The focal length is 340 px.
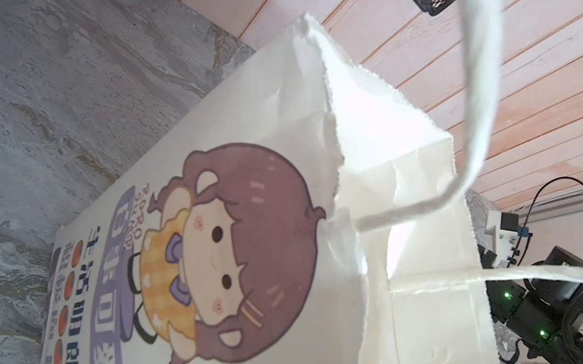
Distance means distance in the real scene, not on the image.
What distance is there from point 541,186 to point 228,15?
0.694m

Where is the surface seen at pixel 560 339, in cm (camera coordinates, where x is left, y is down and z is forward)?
(-32.5, 17.9, 35.6)

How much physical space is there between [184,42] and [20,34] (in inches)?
5.36

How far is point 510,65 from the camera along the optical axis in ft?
1.426

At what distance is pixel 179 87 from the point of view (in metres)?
0.395

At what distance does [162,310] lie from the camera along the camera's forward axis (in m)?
0.141

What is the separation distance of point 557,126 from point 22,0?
2.276ft

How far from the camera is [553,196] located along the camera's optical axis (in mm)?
710

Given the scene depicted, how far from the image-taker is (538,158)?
0.597m

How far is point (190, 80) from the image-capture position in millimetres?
404

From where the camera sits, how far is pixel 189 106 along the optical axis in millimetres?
394

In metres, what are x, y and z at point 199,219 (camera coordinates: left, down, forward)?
(0.033, 0.014, 0.135)

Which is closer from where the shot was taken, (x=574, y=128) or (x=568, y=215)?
(x=574, y=128)

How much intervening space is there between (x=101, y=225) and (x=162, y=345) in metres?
0.102

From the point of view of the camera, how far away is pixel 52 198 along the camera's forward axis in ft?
1.005

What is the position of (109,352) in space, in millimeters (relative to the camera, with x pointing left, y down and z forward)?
(83, 75, 172)

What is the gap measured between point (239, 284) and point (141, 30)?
1.153ft

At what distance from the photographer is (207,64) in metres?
0.422

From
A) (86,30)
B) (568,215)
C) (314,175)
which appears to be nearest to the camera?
(314,175)

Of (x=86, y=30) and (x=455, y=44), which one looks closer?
(x=86, y=30)

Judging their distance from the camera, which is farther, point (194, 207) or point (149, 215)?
point (149, 215)

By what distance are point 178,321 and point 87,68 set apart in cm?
29.6

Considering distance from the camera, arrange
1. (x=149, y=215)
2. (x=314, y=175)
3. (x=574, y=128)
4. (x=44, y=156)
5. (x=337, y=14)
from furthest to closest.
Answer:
(x=574, y=128) → (x=337, y=14) → (x=44, y=156) → (x=149, y=215) → (x=314, y=175)
